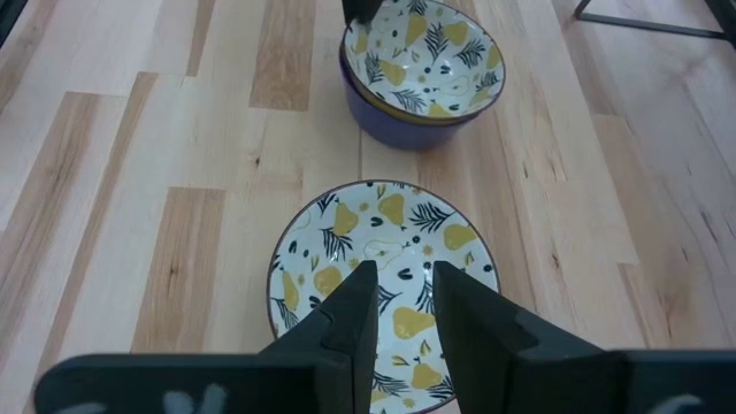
How far does the camera sit from the spot at column 184, row 93? (in m)
Answer:
0.291 m
How far does the camera sit from the spot at column 703, row 152? (in m)
Answer:
0.357 m
How far does the camera sit from the spot at column 705, row 337? (in m)
Answer:
0.272 m
How far does the camera sit from the spot at column 312, row 104? (in m)
Answer:
0.306 m
How far does the camera sit from the spot at column 176, row 242? (in m)
Answer:
0.240 m
